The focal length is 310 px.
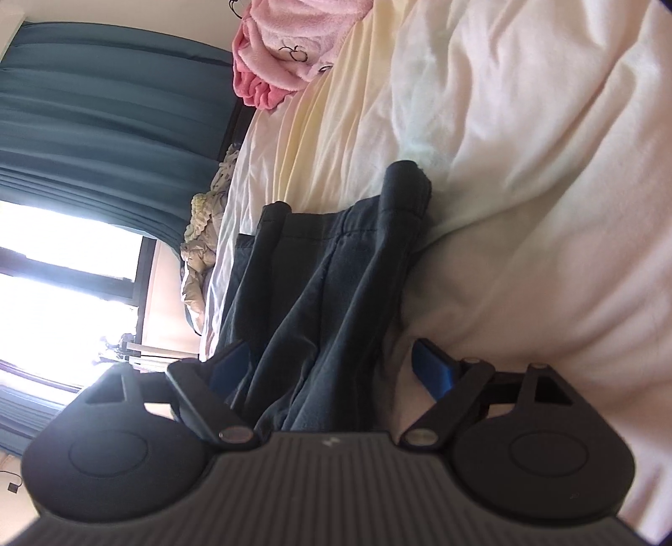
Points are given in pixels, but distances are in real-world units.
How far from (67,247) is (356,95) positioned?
2.019 m

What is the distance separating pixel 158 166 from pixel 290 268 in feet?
5.115

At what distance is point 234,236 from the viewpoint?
575 millimetres

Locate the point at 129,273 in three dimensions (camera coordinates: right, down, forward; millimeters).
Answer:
(-1242, 11, 1671)

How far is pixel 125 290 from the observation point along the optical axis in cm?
166.6

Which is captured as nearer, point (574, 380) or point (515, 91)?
point (574, 380)

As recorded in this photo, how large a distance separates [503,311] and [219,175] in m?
1.441

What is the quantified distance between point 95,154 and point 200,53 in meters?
0.834

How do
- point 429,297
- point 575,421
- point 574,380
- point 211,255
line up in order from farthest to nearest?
point 211,255 > point 429,297 > point 574,380 > point 575,421

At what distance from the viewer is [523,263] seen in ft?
0.362

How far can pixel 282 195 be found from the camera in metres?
0.400

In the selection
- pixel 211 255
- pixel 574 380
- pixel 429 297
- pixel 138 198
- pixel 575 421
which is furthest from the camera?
pixel 138 198

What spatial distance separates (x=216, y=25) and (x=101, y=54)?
2.443ft

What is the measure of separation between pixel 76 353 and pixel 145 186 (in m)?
1.274

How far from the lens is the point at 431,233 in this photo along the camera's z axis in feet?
0.521

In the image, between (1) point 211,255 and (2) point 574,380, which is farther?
(1) point 211,255

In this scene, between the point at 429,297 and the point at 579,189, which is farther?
the point at 429,297

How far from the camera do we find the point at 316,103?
0.356 meters

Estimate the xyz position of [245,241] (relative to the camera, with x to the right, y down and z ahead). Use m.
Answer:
(-0.131, -0.047, 0.479)

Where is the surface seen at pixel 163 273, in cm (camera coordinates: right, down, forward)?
(-96.0, 1.3, 164.3)

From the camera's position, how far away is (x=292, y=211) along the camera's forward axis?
14.53 inches

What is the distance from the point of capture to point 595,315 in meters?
0.077

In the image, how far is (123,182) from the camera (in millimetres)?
1378
